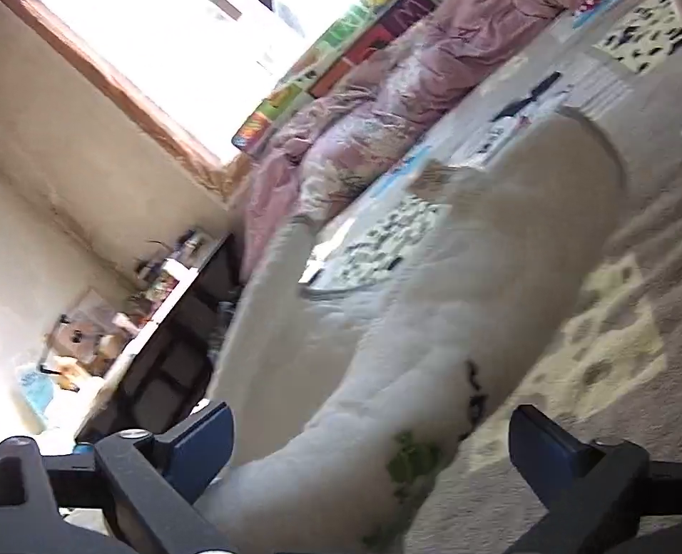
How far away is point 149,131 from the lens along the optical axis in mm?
1970

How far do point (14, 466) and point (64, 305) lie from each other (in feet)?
7.658

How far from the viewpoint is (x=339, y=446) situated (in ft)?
0.437

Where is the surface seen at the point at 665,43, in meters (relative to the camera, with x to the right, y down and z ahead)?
(0.370, -0.274, 0.488)

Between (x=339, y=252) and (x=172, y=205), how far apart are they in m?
1.281

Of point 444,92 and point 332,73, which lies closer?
point 444,92

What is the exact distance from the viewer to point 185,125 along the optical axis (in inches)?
78.67

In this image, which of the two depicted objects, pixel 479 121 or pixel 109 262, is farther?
pixel 109 262

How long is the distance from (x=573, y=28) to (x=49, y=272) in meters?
2.213

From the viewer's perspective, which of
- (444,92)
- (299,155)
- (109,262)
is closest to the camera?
(444,92)

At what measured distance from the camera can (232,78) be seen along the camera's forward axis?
6.085 ft

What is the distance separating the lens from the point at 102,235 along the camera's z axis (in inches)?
91.05

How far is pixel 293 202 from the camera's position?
162.3cm

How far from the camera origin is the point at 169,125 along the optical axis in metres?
1.961

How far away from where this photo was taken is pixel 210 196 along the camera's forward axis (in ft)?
6.789

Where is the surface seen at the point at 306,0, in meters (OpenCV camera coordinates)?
(-0.129, -0.949, 1.650)

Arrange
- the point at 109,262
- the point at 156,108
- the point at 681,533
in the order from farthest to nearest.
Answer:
the point at 109,262, the point at 156,108, the point at 681,533

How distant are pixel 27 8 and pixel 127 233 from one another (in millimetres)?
1130

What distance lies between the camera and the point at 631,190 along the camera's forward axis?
1.219ft

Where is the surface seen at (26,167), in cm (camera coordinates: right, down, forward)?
(-151.5, -52.8, 219.2)

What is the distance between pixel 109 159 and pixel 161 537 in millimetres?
2306

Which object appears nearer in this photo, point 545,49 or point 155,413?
point 545,49

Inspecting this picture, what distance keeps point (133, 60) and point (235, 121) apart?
20.60 inches
